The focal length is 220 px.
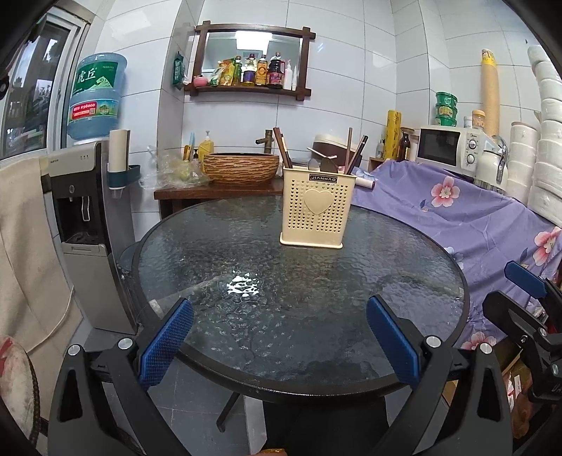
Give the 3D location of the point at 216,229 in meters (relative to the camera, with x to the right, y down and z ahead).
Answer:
(-0.152, -0.015, 0.496)

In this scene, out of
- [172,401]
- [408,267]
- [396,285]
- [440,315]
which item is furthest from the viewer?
[172,401]

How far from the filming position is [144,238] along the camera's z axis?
1.381 ft

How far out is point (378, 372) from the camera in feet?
0.581

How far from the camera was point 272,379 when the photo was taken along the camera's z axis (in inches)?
6.82

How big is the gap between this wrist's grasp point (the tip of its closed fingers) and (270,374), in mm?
112

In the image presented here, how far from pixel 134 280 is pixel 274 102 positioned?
127.5 centimetres

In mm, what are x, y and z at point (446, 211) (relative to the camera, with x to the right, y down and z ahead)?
(712, -105, 723)

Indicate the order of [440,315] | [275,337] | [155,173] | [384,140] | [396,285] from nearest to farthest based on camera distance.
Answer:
[275,337], [440,315], [396,285], [155,173], [384,140]

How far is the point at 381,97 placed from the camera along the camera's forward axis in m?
1.216

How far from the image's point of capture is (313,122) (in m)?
1.250

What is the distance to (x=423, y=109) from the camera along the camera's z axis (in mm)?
985

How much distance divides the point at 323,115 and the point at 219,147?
2.313 ft

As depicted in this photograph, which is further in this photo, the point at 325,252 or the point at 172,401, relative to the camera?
the point at 172,401

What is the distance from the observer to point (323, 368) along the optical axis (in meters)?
0.187

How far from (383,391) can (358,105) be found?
1.578 meters

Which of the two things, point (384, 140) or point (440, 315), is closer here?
point (440, 315)

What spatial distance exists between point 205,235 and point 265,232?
0.140 metres

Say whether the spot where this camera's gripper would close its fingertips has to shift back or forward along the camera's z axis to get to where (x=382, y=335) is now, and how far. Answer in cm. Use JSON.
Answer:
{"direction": "back", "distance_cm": 4.3}

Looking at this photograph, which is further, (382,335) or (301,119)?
(301,119)

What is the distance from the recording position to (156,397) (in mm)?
600

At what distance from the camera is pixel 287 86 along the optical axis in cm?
105.7

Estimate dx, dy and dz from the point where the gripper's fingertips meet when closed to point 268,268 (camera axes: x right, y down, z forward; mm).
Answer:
(-21, 20, 229)

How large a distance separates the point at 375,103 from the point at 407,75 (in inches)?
14.66

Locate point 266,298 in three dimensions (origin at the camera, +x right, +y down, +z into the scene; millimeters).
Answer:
(-20, 87, 289)

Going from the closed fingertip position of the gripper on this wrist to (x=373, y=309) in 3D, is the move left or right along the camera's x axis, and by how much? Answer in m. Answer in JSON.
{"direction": "right", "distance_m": 0.049}

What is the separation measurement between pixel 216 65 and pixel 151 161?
782 mm
